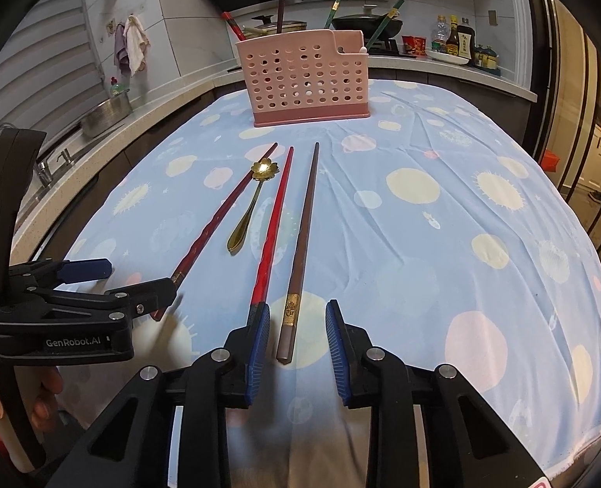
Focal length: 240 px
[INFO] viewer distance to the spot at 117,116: 65.3 centimeters
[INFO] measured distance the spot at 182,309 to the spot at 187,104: 76.5 centimeters
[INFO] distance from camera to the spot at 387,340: 11.7 centimeters
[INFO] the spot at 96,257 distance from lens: 20.1 centimeters
